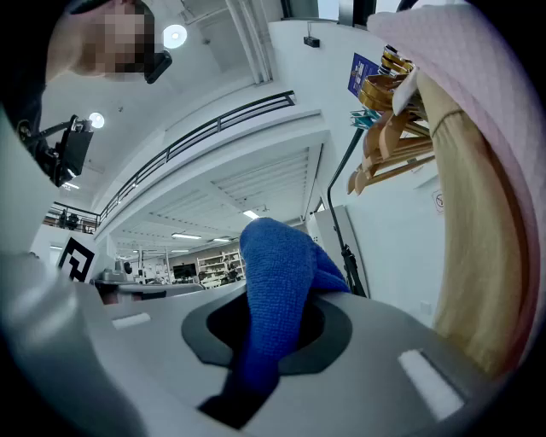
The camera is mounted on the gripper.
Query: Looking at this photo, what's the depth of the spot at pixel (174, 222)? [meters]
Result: approximately 3.139 m
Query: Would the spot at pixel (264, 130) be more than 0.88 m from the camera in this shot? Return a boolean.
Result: true
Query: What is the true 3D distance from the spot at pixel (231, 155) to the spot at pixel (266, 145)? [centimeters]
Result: approximately 43.8 cm
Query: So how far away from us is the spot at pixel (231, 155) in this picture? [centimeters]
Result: approximately 143.1 cm
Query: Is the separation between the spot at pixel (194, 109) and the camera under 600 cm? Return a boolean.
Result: true
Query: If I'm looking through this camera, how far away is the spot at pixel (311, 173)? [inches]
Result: approximately 96.2 in
